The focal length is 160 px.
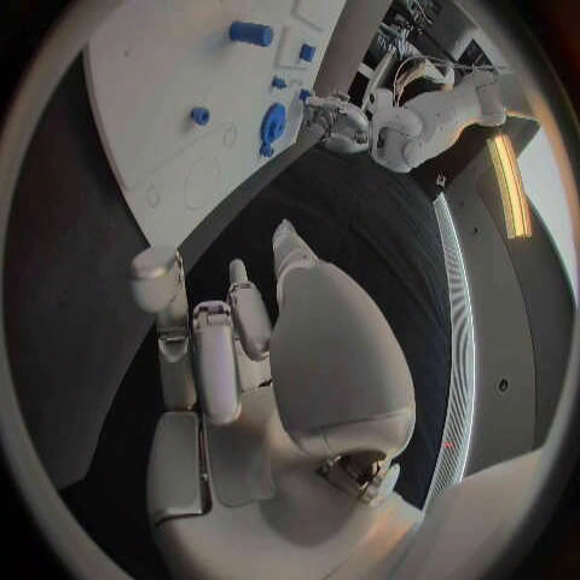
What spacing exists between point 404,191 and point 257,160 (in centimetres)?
193.6

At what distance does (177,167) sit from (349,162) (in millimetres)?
1639

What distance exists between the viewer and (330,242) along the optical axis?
92.5 centimetres

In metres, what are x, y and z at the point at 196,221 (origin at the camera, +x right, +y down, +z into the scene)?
(-0.134, -0.083, 0.215)

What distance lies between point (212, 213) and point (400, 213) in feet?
5.27

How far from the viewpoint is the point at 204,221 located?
0.24 m

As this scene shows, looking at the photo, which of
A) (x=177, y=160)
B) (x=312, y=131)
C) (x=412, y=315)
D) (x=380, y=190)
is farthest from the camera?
(x=380, y=190)

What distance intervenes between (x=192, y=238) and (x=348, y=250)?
2.911ft

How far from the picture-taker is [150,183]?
0.347ft

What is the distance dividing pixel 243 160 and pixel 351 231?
91.5 cm

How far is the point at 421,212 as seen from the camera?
4.501 ft

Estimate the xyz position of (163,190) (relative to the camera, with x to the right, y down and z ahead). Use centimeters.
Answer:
(-12.5, -8.2, 12.7)

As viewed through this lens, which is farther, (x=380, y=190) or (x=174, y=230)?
(x=380, y=190)

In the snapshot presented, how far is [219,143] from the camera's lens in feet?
0.53

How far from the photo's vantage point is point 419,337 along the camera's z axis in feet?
2.75

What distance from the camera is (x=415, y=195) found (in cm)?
148.6

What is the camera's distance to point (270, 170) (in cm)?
35.9

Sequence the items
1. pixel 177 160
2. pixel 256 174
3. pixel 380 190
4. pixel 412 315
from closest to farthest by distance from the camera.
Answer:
pixel 177 160 → pixel 256 174 → pixel 412 315 → pixel 380 190

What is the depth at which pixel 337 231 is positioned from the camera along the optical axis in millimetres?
963

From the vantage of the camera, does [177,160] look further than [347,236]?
No

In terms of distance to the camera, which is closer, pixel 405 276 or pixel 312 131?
pixel 312 131

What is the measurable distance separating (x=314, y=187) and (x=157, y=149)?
1.12 m

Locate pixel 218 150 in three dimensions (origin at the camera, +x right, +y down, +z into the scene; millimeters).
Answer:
(-87, -144, 169)
